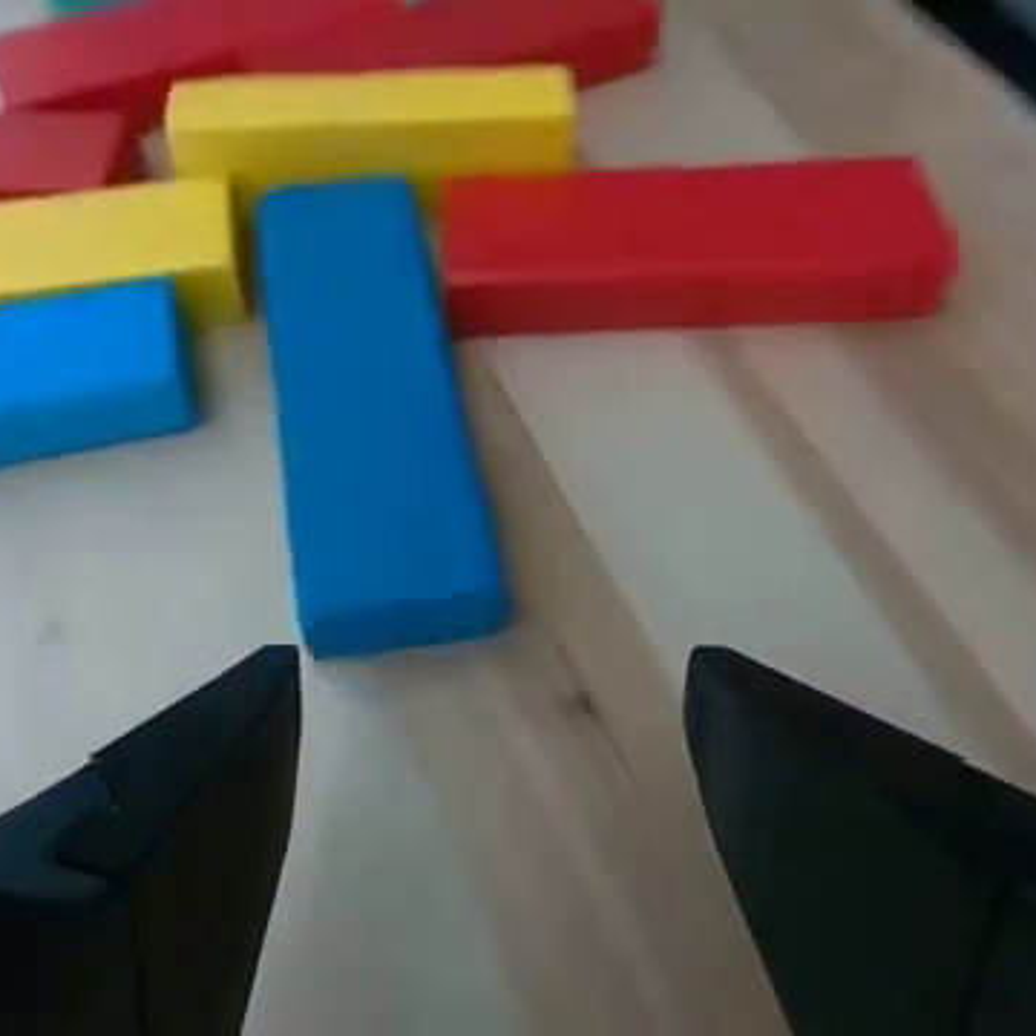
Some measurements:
(1) If this photo is mirrored horizontally, which side of the blue block at <395, 556> will the red block at <798, 243> be on, right or left?
A. right
B. left
Solution: B.
(2) If someone who confuses left with right were asked to point at the object on the left here, which would they point at, the blue block at <395, 556> or the red block at <798, 243>?
A. the blue block
B. the red block
Solution: B.
(3) If this photo were turned upside down, which would then appear lower in it: the red block at <798, 243> or the blue block at <395, 556>?
A. the red block
B. the blue block
Solution: A.
